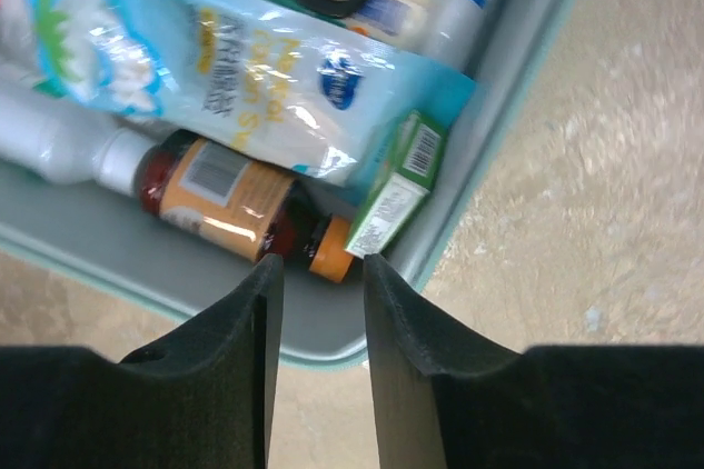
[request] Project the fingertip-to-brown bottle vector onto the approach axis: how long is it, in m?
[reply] about 0.055 m
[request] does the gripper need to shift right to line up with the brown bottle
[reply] no
